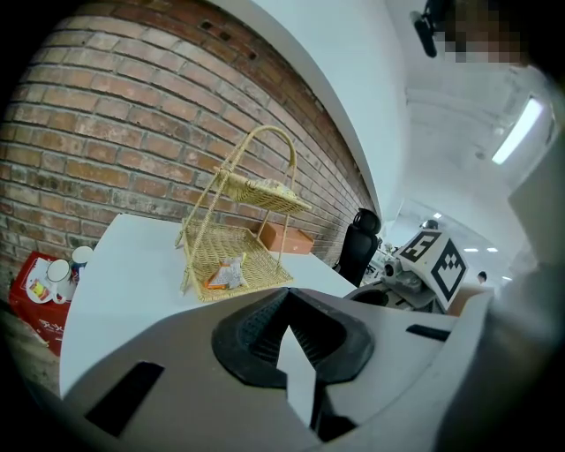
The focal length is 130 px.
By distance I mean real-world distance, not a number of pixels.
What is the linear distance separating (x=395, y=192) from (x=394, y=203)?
16.89 inches

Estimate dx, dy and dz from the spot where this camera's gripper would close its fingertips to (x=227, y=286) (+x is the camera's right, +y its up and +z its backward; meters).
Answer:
(-0.109, -0.057, -0.102)

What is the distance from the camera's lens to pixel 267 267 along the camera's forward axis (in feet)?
1.163

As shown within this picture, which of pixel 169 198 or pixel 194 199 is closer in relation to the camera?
pixel 169 198

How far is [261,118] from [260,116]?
1.0 centimetres

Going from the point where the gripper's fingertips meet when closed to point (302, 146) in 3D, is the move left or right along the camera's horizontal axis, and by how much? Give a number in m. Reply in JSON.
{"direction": "right", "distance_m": 0.075}

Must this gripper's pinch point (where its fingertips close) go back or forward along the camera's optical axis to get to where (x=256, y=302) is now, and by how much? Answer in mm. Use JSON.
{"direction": "back", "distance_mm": 26}

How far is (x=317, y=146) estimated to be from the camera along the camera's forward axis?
0.624 meters

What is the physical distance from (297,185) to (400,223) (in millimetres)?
4544

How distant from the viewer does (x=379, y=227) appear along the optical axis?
0.824 metres

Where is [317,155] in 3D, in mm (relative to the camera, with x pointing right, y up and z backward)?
(174, 365, -653)

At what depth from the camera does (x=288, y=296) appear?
10.5 cm

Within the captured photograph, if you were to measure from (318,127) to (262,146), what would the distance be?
1.099ft

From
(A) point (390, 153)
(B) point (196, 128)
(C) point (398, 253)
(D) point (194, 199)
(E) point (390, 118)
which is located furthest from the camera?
(A) point (390, 153)

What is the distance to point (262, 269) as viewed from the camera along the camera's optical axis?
13.57 inches

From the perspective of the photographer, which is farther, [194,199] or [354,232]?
[354,232]

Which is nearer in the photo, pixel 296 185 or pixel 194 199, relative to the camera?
pixel 194 199

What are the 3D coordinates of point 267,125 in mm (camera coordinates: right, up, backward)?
(-32, 186, -217)

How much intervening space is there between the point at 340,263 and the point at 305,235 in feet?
2.031

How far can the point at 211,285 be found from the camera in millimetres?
201

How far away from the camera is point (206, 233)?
13.77 inches

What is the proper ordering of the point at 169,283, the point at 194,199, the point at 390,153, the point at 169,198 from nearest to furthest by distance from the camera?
the point at 169,283 → the point at 169,198 → the point at 194,199 → the point at 390,153

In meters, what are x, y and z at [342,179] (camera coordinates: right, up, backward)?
(0.436, 0.334, -0.922)

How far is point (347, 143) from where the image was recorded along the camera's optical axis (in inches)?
27.25

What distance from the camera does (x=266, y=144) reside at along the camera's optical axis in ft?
1.511

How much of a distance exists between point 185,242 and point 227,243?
0.146 meters

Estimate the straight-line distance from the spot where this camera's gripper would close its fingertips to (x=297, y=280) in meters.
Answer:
0.320
